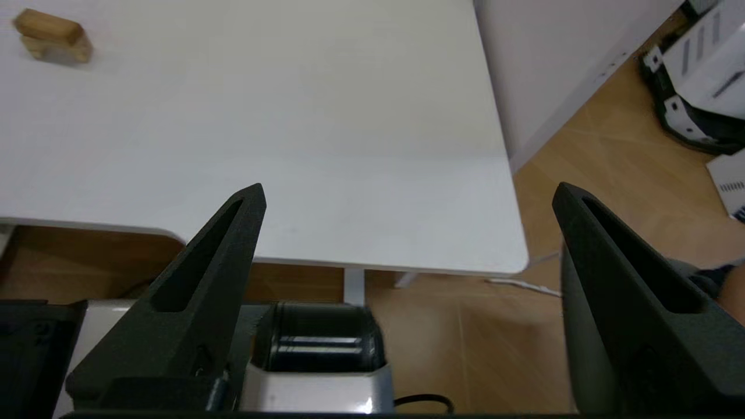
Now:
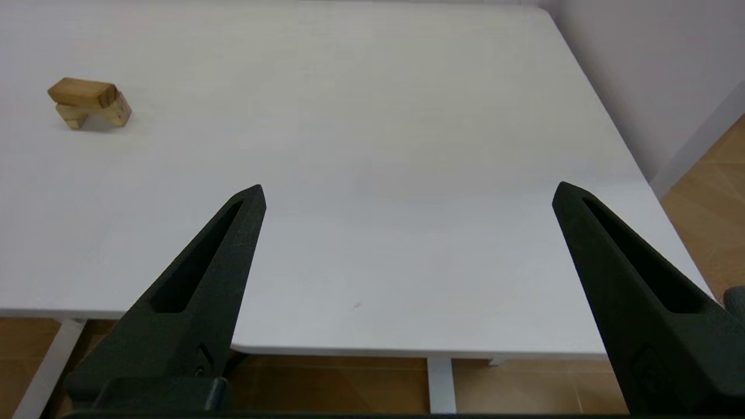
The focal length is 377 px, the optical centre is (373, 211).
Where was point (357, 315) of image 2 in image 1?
[290, 236]
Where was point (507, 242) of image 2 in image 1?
[400, 193]
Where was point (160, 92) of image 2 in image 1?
[120, 32]
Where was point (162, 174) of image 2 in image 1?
[132, 114]
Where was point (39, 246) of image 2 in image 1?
[30, 167]
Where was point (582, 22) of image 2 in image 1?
[494, 17]
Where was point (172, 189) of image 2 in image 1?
[142, 128]
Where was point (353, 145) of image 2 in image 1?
[295, 105]
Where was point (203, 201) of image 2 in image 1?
[170, 141]
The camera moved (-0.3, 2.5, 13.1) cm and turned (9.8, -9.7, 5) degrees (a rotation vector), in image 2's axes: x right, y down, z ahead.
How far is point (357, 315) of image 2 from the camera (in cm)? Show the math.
Match in image 1: (290, 236)
Lens distortion: small
With the camera's turn undone = (290, 236) rotated by (-9.8, 9.7, -5) degrees = (359, 305)
Parallax in y = 305 - 315 = -10 px
Pixels from centre = 305 - 211 = 94 px
Depth = (focal length * move down - pixels from centre * move ahead) / parallax = (377 * 2.5 - 94 * 13.1) / (-10) = (942.5 - 1231.4) / (-10) = -288.9 / (-10) = 28.9 cm
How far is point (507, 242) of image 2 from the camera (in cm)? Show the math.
Match in image 1: (400, 193)
Lens distortion: small
With the camera's turn undone = (400, 193) rotated by (-9.8, 9.7, -5) degrees = (467, 253)
Parallax in x = 467 - 507 = -40 px
Pixels from centre = 467 - 373 = 94 px
Depth = (focal length * move right - pixels from centre * move ahead) / parallax = (377 * (-0.3) - 94 * 13.1) / (-40) = (-113.1 - 1231.4) / (-40) = -1344.5 / (-40) = 33.6 cm
